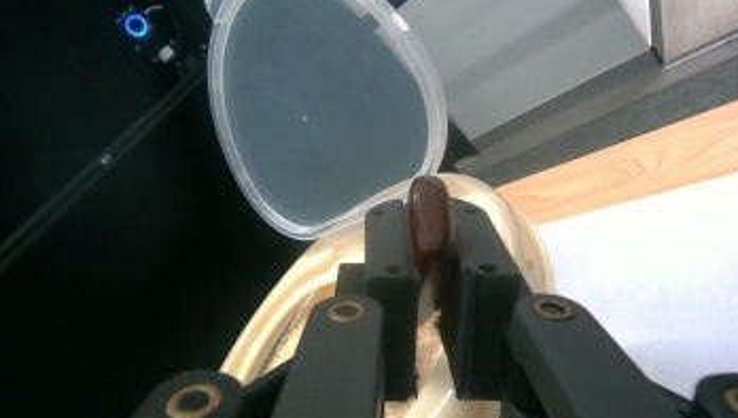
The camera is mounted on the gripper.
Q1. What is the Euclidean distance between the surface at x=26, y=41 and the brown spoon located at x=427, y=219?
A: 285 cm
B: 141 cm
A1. B: 141 cm

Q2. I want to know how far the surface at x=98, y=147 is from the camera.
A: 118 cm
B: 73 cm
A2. A: 118 cm

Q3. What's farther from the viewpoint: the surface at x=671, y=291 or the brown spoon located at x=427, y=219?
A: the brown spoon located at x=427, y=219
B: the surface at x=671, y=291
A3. B: the surface at x=671, y=291

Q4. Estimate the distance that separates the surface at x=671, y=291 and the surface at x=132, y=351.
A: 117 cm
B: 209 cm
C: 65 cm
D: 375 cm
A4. A: 117 cm

